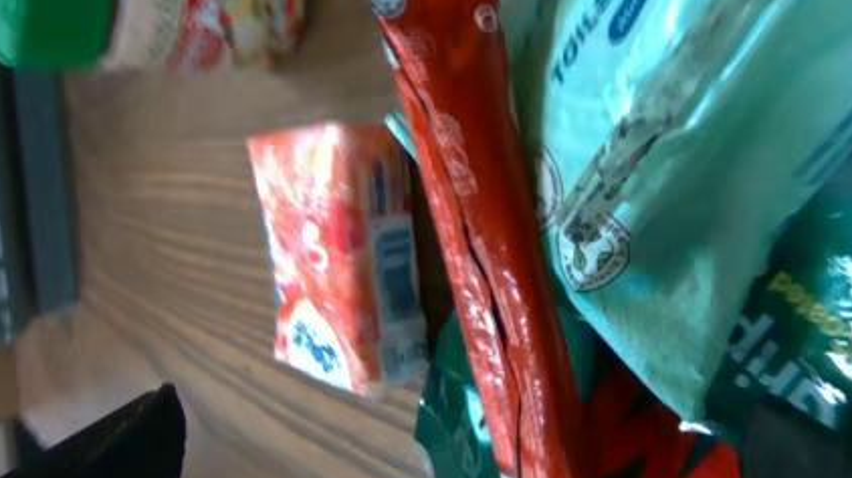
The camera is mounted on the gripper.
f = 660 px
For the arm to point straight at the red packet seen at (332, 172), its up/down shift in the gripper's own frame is 0.2 centimeters up.
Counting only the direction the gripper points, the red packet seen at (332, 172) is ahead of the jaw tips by 8.6 centimeters.
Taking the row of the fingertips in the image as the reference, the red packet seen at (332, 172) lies above it.
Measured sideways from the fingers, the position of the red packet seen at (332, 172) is 3.5 centimeters to the left.
